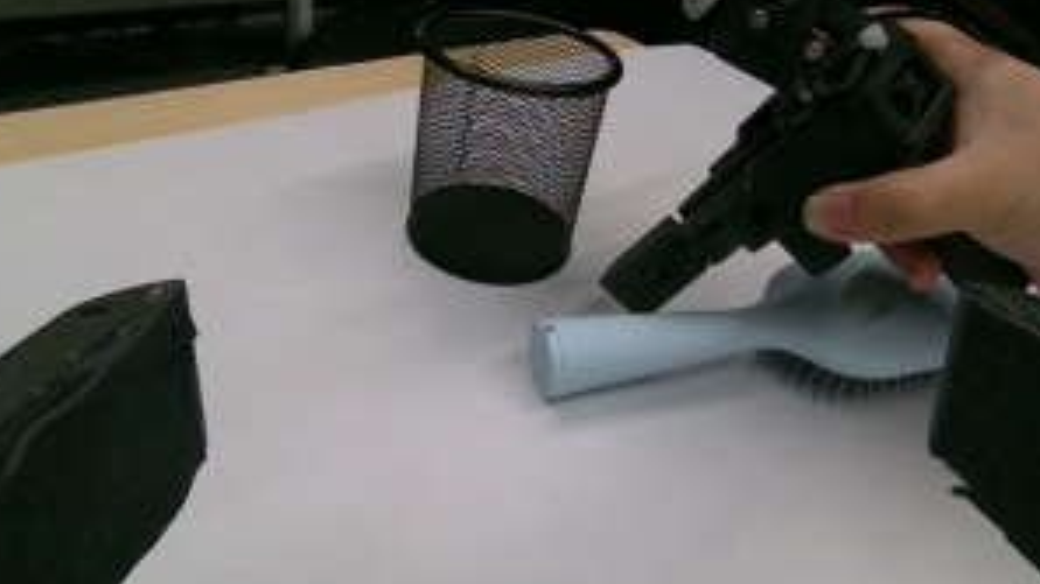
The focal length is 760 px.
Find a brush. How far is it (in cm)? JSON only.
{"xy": [845, 330], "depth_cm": 30.4}
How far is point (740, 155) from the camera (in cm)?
29.8
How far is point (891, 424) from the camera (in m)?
0.32
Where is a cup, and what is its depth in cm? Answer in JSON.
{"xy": [488, 89], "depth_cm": 29.5}
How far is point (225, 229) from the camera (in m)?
0.35
